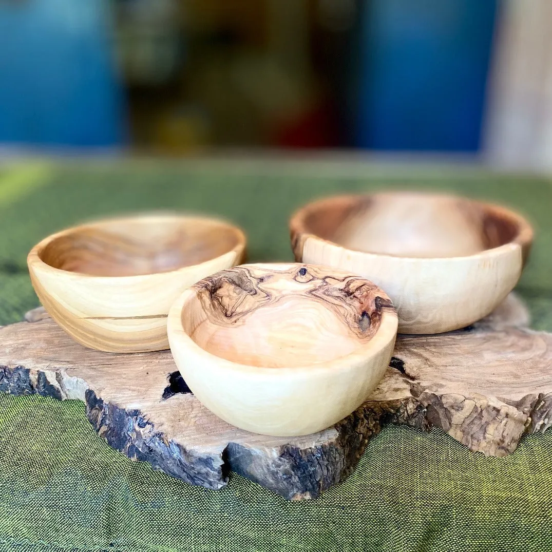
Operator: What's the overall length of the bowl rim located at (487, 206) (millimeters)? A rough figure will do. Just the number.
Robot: 144
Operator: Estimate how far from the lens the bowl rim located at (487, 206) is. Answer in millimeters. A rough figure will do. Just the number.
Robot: 548
